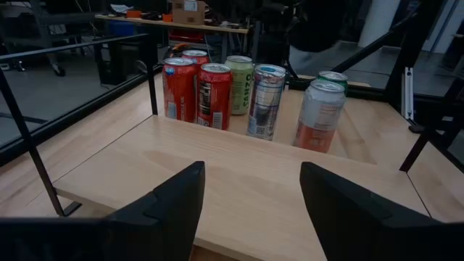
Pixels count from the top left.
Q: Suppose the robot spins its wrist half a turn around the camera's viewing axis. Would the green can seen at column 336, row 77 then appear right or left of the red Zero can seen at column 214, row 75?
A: Left
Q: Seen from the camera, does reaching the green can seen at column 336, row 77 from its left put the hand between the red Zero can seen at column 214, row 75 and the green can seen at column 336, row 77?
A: Yes
